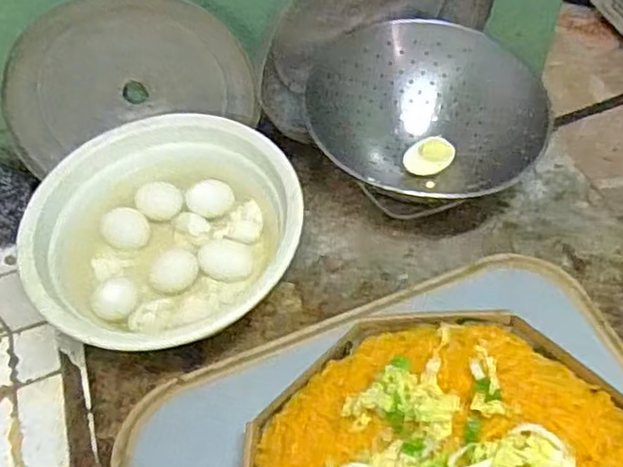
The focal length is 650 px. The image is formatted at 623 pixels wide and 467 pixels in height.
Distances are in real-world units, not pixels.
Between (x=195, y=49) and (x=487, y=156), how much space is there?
1.026 feet

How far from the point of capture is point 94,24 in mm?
616

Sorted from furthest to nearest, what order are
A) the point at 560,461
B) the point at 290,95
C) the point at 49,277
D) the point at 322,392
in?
the point at 290,95 > the point at 49,277 > the point at 322,392 > the point at 560,461

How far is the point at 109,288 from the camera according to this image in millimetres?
618

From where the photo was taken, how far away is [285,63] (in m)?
0.657

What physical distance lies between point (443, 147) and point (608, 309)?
8.89 inches

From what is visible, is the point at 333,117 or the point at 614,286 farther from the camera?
the point at 333,117

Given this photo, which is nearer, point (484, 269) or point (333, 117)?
point (484, 269)

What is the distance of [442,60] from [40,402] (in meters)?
0.571

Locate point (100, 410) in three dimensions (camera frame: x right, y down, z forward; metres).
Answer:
(-0.190, 0.159, 0.585)

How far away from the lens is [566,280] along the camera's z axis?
60.8 cm

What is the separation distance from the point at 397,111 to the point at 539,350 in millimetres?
301

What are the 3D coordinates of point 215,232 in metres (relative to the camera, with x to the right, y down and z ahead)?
(-0.095, -0.001, 0.645)

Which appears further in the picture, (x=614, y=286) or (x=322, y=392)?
(x=614, y=286)

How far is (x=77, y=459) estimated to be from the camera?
575 millimetres

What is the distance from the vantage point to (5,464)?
26.41 inches

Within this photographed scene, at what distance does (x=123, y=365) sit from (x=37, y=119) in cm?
25.1

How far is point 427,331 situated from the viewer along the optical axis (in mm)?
548

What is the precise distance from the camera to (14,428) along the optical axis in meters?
0.694

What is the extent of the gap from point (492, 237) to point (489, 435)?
23.2 centimetres

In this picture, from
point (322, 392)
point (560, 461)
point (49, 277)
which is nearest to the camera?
point (560, 461)

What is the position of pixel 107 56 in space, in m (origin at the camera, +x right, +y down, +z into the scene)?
(-0.198, -0.171, 0.635)

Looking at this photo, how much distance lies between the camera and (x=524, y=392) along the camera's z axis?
1.675 ft
